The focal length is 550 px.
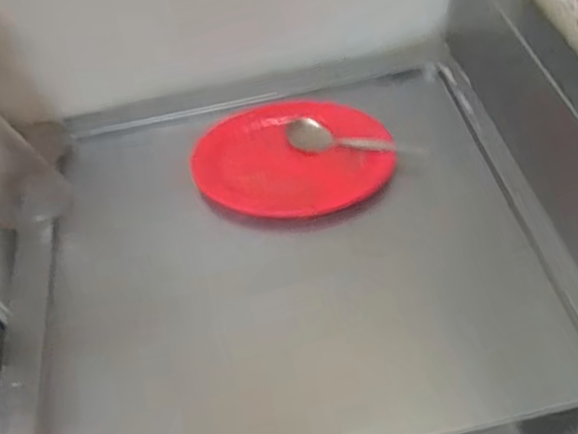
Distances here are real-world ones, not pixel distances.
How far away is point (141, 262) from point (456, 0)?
1.915 ft

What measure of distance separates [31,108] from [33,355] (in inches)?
20.37

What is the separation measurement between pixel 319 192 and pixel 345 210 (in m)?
0.042

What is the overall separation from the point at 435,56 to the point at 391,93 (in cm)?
8.6

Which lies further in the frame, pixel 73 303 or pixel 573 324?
pixel 73 303

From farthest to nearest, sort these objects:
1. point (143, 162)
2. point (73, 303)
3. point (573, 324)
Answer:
1. point (143, 162)
2. point (73, 303)
3. point (573, 324)

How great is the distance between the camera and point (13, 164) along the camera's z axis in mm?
820

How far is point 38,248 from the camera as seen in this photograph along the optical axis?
0.798 m

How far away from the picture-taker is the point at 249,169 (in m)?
0.806

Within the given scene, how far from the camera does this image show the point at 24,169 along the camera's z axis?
32.44 inches

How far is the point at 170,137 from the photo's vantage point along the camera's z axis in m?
0.869

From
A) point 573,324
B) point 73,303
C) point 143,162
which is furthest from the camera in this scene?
point 143,162

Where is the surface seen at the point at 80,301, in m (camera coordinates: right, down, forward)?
(-0.292, 0.118, 0.773)

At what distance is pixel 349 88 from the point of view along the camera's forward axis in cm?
88.9

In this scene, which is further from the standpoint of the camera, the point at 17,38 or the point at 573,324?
the point at 17,38

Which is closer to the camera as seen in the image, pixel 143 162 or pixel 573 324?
pixel 573 324

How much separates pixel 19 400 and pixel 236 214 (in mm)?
344

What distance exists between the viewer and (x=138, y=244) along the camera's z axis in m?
0.797

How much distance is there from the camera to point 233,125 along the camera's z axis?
841mm

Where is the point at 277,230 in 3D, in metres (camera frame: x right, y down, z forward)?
(-0.016, 0.018, 0.752)

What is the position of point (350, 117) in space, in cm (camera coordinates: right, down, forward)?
(9.4, -15.2, 84.9)

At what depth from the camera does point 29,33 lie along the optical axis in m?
0.831

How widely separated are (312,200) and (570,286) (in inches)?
12.92
